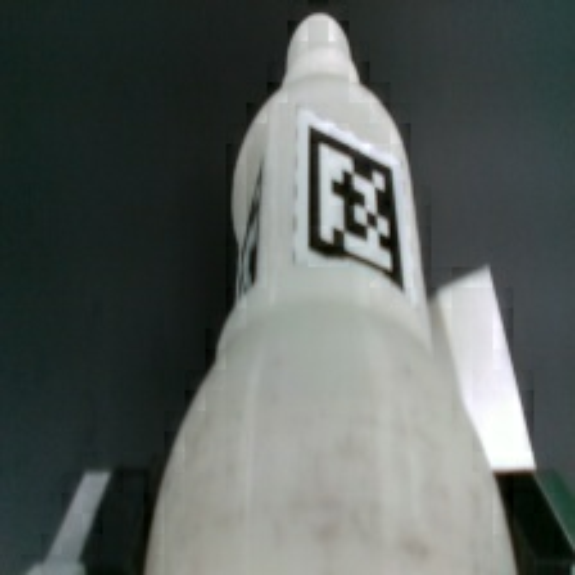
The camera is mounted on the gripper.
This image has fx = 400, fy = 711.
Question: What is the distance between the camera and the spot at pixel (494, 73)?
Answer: Around 205mm.

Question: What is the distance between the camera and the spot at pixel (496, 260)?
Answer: Around 185mm.

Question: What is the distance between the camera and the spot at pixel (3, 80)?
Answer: Around 180mm.

